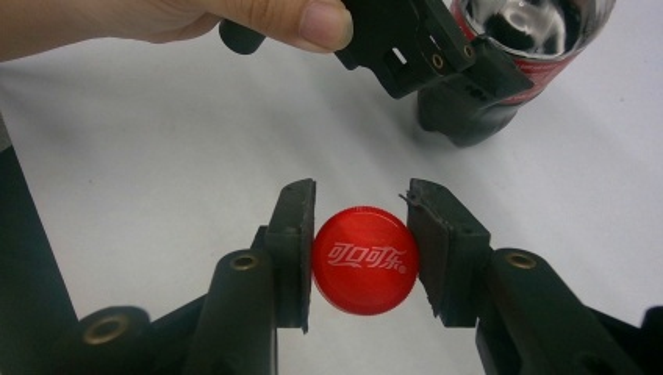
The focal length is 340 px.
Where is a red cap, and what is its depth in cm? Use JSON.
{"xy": [365, 260], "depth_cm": 7.8}
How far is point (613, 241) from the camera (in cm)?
21.1
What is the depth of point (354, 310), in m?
0.08
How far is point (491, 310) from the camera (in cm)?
6.7
